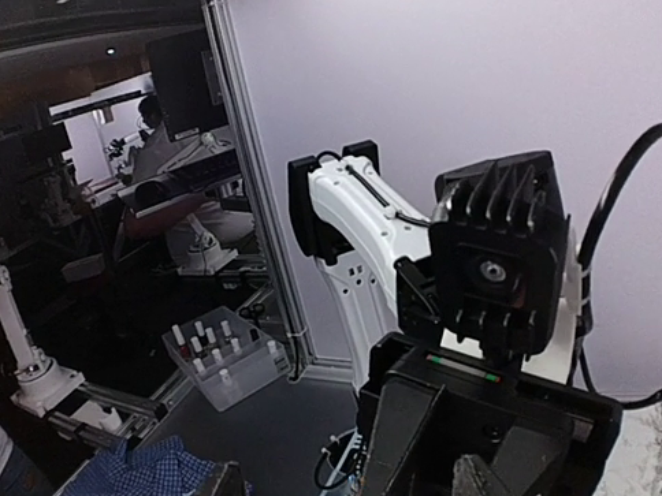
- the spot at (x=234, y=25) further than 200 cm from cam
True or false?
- false
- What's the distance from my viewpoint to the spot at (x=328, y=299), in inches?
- 33.4 in, roughly.
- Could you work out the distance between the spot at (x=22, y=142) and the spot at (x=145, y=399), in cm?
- I get 289.7 cm.
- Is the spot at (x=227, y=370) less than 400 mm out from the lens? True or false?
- false
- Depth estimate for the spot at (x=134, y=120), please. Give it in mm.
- Roughly 3684 mm from the viewpoint.
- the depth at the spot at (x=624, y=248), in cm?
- It's 58.9 cm away.
